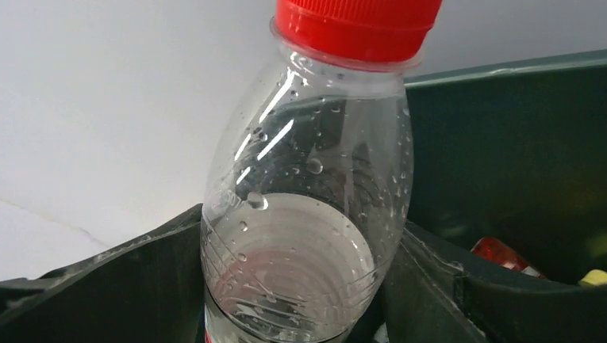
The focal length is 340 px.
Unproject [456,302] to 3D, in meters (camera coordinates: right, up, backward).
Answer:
(0.032, -0.028, -0.072)

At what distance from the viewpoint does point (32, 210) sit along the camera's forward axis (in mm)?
854

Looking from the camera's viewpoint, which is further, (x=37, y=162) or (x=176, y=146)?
(x=37, y=162)

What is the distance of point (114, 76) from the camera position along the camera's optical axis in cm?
43.4

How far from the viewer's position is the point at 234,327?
0.106 m

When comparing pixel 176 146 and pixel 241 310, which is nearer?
pixel 241 310

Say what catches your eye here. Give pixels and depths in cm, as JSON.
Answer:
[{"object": "bin", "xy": [520, 155], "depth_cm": 24.4}, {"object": "bottle", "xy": [313, 219], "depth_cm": 9.8}]

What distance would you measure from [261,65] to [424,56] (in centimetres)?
16.8

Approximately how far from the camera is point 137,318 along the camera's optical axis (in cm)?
7.9

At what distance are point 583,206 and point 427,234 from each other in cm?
22.9

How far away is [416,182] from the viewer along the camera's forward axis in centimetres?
33.1

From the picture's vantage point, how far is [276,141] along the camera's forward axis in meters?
0.097

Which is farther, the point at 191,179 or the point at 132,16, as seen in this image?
the point at 191,179

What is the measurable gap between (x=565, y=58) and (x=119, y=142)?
560mm

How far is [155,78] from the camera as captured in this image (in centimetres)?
41.8

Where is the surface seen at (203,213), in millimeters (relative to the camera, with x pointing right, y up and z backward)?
(-39, -16, -134)

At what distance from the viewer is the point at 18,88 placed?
19.41 inches

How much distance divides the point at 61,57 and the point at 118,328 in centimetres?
48.7
